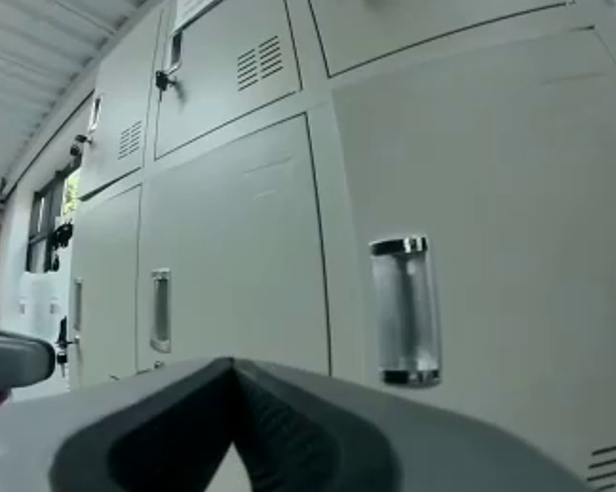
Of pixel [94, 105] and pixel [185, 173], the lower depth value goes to pixel [185, 173].
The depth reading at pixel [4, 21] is 842 mm.
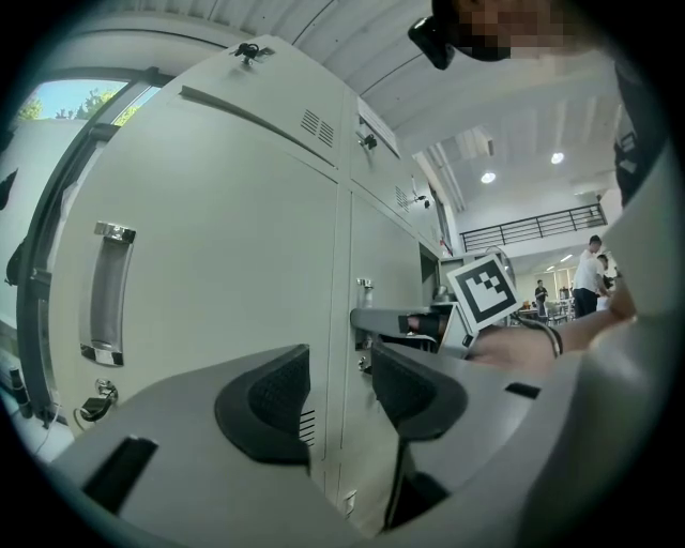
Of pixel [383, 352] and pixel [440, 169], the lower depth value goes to pixel [383, 352].
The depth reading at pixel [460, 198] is 4977 mm.
